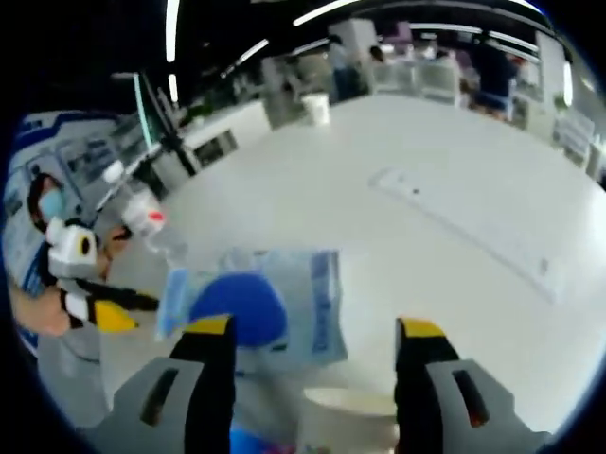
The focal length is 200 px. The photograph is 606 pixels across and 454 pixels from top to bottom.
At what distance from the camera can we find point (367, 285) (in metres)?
0.170

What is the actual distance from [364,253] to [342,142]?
0.284m

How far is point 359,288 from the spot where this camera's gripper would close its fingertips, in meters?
0.052

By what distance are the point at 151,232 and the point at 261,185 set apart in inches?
7.95

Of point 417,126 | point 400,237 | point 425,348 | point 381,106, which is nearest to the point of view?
point 425,348

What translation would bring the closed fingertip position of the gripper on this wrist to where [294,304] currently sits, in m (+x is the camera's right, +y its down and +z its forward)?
(-0.027, 0.006, 0.033)

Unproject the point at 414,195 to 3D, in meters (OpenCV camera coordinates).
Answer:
(0.130, -0.045, 0.231)

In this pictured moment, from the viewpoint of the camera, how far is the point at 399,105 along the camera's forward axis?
1.749ft

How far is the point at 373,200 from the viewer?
244 millimetres

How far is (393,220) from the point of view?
213mm

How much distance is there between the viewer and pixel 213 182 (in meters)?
0.423

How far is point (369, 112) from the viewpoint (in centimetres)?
51.9

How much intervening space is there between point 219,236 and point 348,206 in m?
0.188

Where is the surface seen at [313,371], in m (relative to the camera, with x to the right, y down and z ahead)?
(0.001, 0.108, 0.127)

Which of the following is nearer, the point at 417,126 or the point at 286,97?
the point at 417,126

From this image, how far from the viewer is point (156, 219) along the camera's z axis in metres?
0.214

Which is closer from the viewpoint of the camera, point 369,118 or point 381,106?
point 369,118

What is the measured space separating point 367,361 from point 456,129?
20.27 inches

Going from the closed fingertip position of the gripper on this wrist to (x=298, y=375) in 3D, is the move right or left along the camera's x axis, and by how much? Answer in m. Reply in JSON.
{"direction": "left", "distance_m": 0.022}

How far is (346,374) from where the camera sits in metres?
0.121

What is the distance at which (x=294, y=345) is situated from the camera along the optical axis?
135 millimetres

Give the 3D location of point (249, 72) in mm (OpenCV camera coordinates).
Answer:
(-1358, -3418, 3167)

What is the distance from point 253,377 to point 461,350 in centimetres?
16.9

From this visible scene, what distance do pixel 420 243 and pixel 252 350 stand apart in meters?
0.187

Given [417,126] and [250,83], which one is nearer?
[417,126]

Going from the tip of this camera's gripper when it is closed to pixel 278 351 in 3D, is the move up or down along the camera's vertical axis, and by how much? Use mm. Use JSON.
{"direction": "down", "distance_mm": 39}

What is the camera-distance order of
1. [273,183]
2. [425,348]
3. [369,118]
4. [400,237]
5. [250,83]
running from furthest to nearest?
[250,83]
[369,118]
[273,183]
[400,237]
[425,348]
